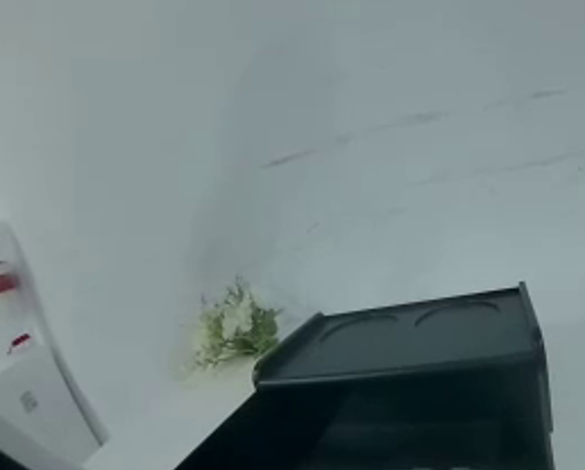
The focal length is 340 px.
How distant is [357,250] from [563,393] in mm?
421

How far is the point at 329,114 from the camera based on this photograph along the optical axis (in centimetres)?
58.4

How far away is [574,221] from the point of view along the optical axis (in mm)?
408

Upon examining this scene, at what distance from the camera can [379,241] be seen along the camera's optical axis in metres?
0.57

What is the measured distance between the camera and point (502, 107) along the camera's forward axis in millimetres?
449

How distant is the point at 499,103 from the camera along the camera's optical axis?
0.45 metres

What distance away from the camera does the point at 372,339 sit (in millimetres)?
285

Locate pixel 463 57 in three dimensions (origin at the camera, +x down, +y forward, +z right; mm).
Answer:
(-285, 470, 235)

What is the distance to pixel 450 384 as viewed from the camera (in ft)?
0.65

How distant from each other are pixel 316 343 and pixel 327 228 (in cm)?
31.6

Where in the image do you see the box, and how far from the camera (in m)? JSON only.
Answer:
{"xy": [409, 339], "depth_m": 0.257}

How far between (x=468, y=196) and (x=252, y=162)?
15.19 inches

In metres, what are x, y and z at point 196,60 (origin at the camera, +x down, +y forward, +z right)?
(-0.337, 0.701, -0.202)

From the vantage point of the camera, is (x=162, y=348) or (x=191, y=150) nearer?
(x=191, y=150)

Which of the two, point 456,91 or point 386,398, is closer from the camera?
point 386,398

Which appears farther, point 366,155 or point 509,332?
point 366,155

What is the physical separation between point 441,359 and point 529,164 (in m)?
0.40

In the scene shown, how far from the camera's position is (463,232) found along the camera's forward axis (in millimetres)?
500
